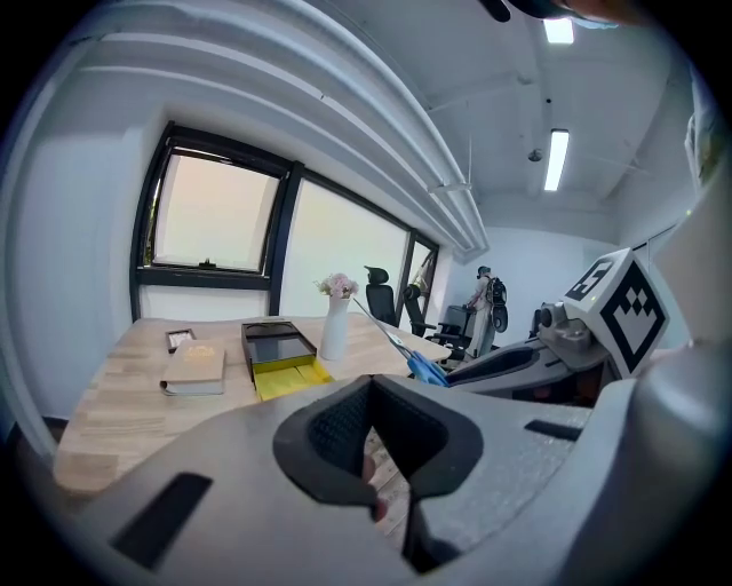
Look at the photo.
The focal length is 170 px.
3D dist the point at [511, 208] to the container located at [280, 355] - 14.3 feet
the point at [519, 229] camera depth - 8.7 feet
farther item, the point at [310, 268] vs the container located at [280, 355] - the point at [310, 268]
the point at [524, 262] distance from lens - 8.6 feet
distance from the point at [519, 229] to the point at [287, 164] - 13.0 feet
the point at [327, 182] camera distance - 4.2 feet
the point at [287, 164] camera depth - 3.3 feet
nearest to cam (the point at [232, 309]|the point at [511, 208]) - the point at [232, 309]
